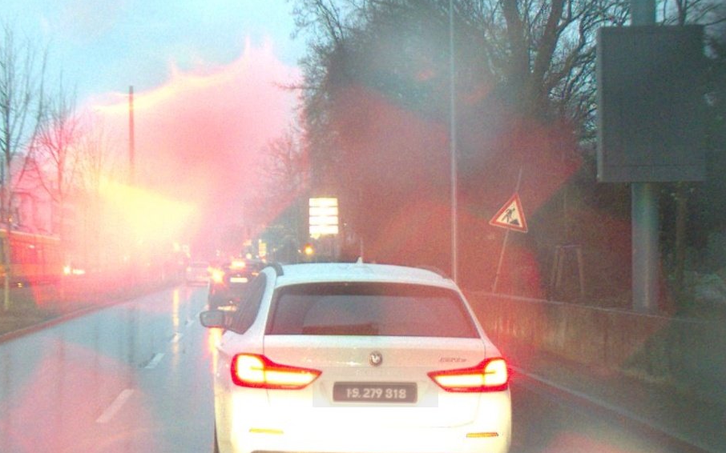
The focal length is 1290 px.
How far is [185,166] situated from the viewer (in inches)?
658

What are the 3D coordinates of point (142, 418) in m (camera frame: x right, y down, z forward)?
(-1.19, 1.00, 6.90)

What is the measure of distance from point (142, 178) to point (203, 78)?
59.0 inches

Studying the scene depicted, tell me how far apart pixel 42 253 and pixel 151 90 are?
2.49 metres

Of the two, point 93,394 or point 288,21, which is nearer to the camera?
point 93,394

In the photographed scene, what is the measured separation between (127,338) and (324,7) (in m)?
10.4

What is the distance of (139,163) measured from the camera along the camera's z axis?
16850 millimetres

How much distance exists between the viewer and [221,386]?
23.7ft

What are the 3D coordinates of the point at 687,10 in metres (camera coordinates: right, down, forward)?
(4.74, -3.02, 19.76)

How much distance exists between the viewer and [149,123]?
16.8 m

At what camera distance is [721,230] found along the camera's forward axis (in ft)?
87.0

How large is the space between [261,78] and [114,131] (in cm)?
205

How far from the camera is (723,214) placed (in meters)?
22.3

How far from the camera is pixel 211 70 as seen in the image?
1675 cm

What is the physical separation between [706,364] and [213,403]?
7.89 meters

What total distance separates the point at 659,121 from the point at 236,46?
547 cm

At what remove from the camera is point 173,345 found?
23.3ft

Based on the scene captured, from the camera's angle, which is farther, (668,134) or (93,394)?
(668,134)

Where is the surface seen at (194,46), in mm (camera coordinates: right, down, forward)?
(-2186, -2231, 16674)

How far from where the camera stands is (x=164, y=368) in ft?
22.6
